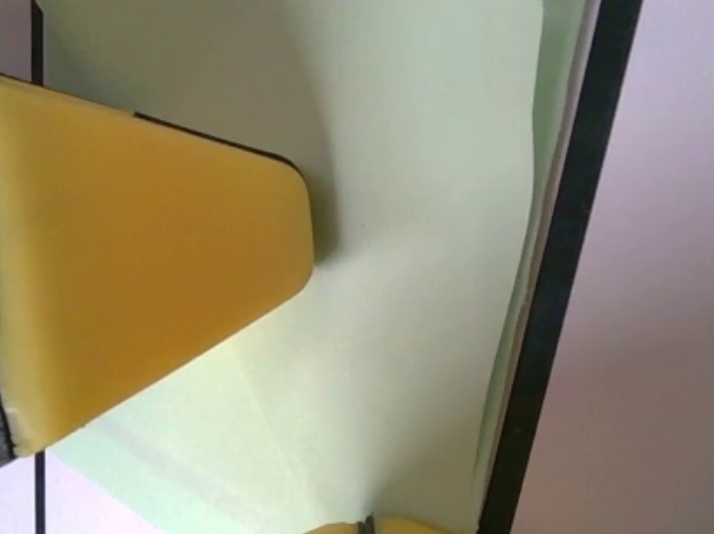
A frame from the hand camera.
sensor-to-surface at column 292, row 206 distance - 8.4cm
sensor-to-surface at column 187, row 91 distance - 10.3cm
sensor-to-surface at column 690, row 109 distance - 6.5cm
